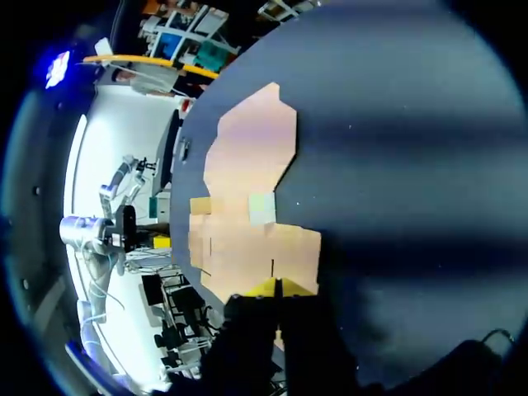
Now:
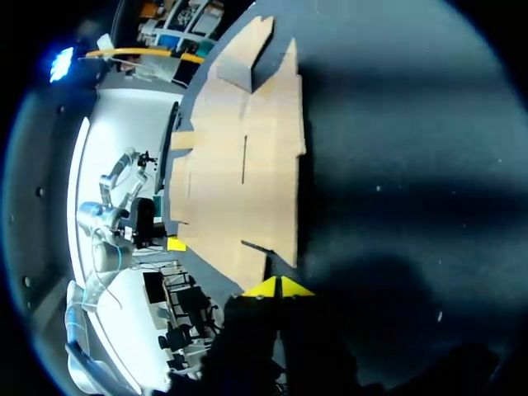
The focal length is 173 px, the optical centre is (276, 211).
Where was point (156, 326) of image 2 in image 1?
[151, 324]
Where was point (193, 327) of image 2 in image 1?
[188, 326]
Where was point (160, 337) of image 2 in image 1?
[156, 336]
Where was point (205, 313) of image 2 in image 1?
[200, 312]
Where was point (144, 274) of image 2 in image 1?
[143, 277]
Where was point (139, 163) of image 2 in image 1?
[137, 169]
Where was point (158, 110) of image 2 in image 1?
[157, 111]
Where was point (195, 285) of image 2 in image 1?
[189, 285]
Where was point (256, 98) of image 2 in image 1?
[282, 235]
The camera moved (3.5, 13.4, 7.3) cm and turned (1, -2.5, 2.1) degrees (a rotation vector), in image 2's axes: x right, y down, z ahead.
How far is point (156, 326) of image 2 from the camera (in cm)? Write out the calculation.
In image 1: (151, 324)
Lens distortion: too large to triangulate
Depth by eye: about 231.9 cm
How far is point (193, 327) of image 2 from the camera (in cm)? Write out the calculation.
In image 1: (188, 326)
Lens distortion: too large to triangulate
Depth by eye: about 196.6 cm
